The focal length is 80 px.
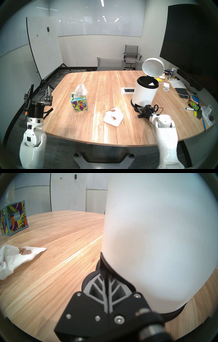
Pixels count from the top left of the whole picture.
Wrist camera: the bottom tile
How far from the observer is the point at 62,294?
10.6 centimetres

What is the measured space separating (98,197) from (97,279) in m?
2.98

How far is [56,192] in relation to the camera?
60.03 inches

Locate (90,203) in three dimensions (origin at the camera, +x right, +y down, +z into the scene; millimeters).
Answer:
(-579, -1721, 2621)

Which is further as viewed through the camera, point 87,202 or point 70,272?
point 87,202

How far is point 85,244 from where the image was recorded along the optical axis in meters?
0.23

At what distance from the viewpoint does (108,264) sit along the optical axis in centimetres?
10.2

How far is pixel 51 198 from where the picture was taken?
1513 mm

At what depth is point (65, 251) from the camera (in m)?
0.19

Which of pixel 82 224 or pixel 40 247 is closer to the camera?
pixel 40 247

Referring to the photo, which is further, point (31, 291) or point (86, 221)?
point (86, 221)

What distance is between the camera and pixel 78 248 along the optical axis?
0.21m

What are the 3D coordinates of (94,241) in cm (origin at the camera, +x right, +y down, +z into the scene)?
(-4.3, -4.2, 25.6)

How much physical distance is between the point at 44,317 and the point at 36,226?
41.1 cm

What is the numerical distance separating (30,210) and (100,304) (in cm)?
231.7

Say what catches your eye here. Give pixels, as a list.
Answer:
- tissue (10, 257)

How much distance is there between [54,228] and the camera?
0.33m

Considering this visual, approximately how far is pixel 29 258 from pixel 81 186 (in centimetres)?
283.0
